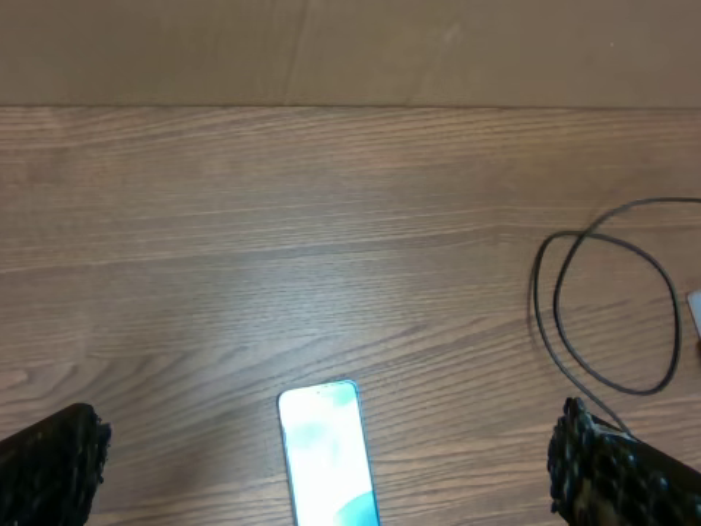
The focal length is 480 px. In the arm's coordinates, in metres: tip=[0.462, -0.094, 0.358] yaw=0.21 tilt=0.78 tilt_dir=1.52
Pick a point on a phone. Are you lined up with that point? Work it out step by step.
Phone: pixel (322, 408)
Going straight down, the gripper lands at: (233, 409)
Gap right in the picture ≈ 0.080 m
Gap up in the picture ≈ 0.002 m
Picture right, in the arm's axes = (cos(yaw), sin(yaw)) = (cos(0.21), sin(0.21)) = (0.978, 0.208)
Picture up, in the arm's axes = (-sin(yaw), cos(yaw)) = (-0.208, 0.978)
Move = gap right · picture right + gap up · picture up = 0.080 · (0.978, 0.208) + 0.002 · (-0.208, 0.978) = (0.078, 0.019) m
Goal = tip + move = (0.462, -0.094) + (0.078, 0.019) = (0.540, -0.075) m
Distance to move = √(0.078² + 0.019²) = 0.080 m
Lined up (within 0.02 m)? 0.080 ≥ 0.02, so no
